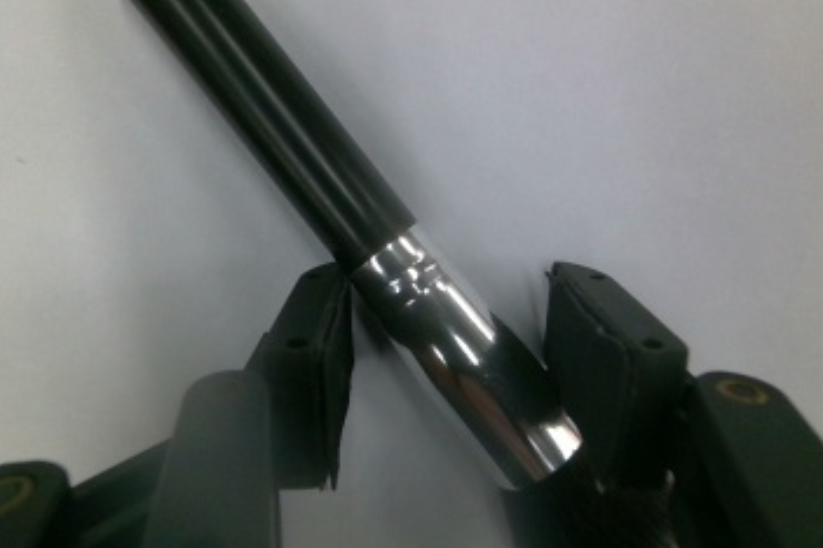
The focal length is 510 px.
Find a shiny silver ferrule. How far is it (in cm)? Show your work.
Position in the image: (479, 366)
Edge pixels: (384, 247), (558, 467)
Apparent size = √((558 - 384)² + (467 - 247)²) = 280 px
Physical size ≈ 5.0 cm
Depth = focal length × physical size / apparent size = 510 × 5.0 / 280 = 9.1 cm
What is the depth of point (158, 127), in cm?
10.5
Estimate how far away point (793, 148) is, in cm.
10.3
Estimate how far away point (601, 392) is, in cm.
7.3
